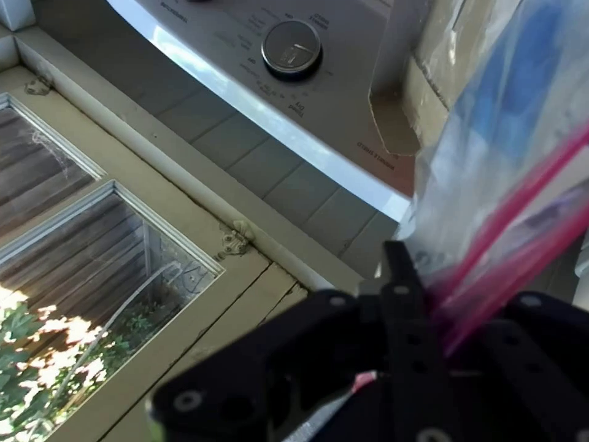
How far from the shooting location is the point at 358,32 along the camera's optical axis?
1.726 feet

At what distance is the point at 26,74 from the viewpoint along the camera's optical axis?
81.4 centimetres

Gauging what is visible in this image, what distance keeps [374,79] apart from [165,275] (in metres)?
0.440

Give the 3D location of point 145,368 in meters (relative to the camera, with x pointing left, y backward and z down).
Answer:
(0.189, -0.584, 0.187)

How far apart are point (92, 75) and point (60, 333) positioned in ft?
1.403

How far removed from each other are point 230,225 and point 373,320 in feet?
2.015

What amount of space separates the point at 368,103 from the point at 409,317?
433mm

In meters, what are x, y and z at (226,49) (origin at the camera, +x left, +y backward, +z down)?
(0.080, -0.539, -0.203)

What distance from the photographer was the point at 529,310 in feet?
0.371

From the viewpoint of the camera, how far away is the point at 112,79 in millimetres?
837

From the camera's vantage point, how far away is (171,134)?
74.7 cm

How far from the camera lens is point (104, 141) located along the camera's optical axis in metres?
0.769

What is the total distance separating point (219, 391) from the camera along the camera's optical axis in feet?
0.290

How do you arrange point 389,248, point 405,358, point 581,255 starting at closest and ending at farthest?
point 405,358
point 389,248
point 581,255

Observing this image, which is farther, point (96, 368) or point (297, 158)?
point (297, 158)

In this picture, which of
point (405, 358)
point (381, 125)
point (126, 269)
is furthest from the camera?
point (126, 269)

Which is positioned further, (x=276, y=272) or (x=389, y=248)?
(x=276, y=272)

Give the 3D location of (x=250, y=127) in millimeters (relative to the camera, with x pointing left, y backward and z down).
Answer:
(83, -868, -178)

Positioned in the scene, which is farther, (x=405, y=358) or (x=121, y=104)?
(x=121, y=104)

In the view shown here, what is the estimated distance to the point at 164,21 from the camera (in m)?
0.557

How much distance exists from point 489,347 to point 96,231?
2.363 feet

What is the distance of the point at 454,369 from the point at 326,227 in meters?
0.673

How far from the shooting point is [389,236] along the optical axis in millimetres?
801
